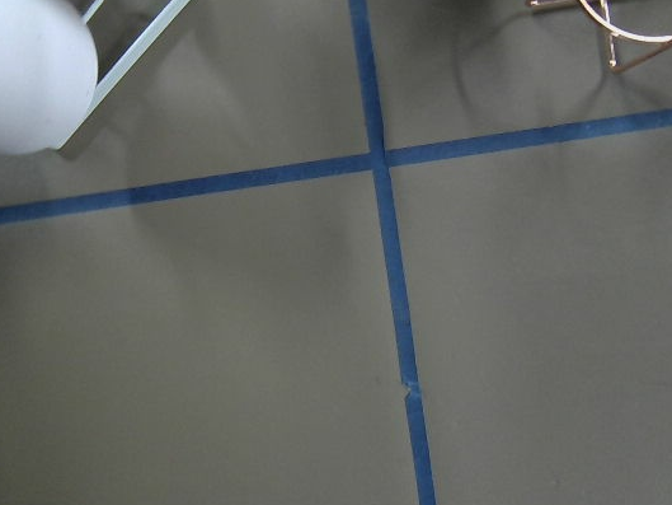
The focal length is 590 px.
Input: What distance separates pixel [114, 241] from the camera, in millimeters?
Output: ~345 millimeters.
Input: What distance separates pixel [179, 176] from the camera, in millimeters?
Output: ~343 millimeters.
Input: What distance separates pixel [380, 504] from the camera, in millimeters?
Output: ~352 millimeters.
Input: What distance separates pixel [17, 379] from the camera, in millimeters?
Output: ~349 millimeters.
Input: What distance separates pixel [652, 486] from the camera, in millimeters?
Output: ~351 millimeters.
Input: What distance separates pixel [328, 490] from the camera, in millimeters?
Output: ~352 millimeters.
